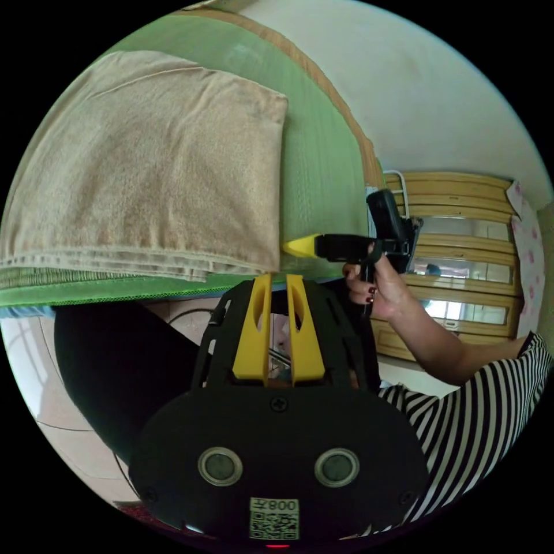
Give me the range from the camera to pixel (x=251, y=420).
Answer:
4.2 centimetres
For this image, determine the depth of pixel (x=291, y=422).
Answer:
4.2 centimetres
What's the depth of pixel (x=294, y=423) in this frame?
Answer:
4.1 centimetres
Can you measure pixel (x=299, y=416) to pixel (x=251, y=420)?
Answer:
1.6 centimetres
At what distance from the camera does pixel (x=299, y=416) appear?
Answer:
4.3 centimetres
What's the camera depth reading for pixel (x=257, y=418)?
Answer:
4.3 centimetres
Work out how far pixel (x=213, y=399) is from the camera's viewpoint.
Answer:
4.7 centimetres
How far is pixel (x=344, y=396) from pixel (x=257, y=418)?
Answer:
3.1 centimetres
